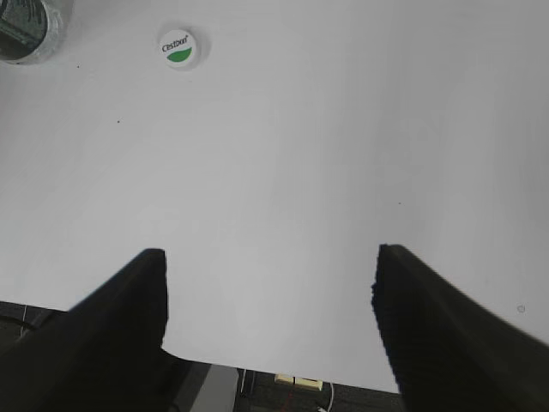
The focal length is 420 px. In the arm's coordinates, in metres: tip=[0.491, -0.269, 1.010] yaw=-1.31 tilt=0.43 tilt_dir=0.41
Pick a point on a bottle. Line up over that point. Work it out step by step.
Bottle: pixel (33, 25)
Going straight down, the gripper lands at: (285, 220)
Offset right in the image ≈ -0.183 m
Offset up in the image ≈ 0.146 m
Image right, in the arm's axes = (cos(yaw), sin(yaw)) = (cos(-1.31), sin(-1.31)) = (0.258, -0.966)
Image up, in the arm's axes = (-sin(yaw), cos(yaw)) = (0.966, 0.258)
Move = offset right * image right + offset up * image up = -0.183 * (0.258, -0.966) + 0.146 * (0.966, 0.258) = (0.094, 0.214) m
Goal = tip + move = (0.491, -0.269) + (0.094, 0.214) = (0.585, -0.055) m
Length of the move = sqrt(0.094^2 + 0.214^2) = 0.234 m
Already lined up (within 0.02 m)? 0.234 >= 0.02, so no
